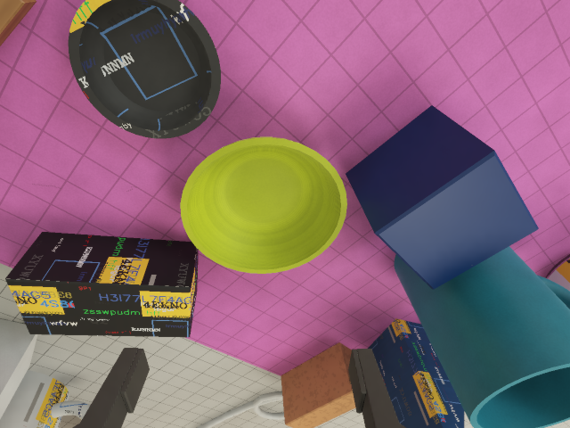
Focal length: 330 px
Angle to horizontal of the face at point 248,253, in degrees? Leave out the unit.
61
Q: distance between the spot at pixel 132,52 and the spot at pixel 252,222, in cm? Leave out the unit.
9.8
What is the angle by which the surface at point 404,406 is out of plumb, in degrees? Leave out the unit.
0
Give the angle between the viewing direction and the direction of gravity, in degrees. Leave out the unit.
36
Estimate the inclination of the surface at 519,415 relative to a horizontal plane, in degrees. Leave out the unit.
90
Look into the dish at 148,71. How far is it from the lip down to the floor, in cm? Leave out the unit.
1.0
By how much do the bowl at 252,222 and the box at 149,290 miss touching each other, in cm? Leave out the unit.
1.3
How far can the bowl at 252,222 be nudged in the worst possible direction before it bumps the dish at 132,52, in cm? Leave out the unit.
1.3
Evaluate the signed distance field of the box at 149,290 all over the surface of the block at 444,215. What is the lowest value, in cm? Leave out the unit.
9.4
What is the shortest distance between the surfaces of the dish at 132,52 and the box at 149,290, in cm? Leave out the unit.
6.8
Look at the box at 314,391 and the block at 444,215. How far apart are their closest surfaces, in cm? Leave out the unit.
12.2
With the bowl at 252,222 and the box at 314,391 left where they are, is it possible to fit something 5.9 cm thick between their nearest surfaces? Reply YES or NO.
YES
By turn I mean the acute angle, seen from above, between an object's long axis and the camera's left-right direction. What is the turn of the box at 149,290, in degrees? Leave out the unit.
10
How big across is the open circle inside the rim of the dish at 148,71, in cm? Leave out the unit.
4.9
